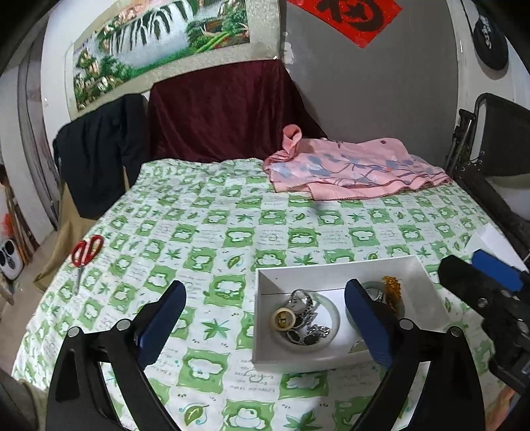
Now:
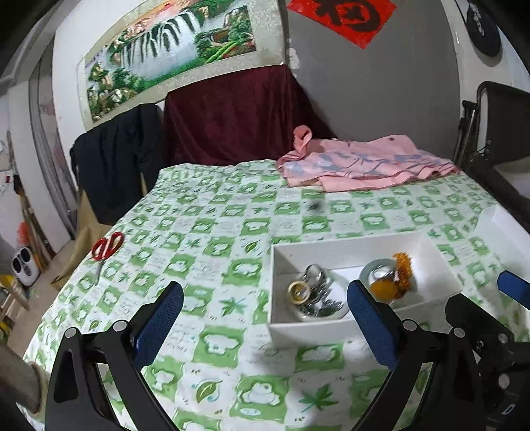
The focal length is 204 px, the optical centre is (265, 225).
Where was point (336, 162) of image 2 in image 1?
[326, 165]
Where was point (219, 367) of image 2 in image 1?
[204, 391]
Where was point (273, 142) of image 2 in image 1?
[261, 139]
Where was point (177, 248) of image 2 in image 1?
[156, 258]
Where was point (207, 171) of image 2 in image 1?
[190, 169]
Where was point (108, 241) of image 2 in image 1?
[87, 245]
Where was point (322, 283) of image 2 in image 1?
[308, 309]
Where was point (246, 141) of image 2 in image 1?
[232, 138]
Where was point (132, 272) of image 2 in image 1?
[111, 283]
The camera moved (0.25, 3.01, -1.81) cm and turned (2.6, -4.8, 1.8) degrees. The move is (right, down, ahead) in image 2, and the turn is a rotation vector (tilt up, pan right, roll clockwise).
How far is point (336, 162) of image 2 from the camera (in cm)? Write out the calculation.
Match in image 1: (326, 165)
Lens distortion: too large to triangulate
Depth ≈ 45.8 cm
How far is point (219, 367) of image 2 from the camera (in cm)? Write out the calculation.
Match in image 1: (204, 391)
Lens distortion: too large to triangulate
Depth ≈ 14.6 cm
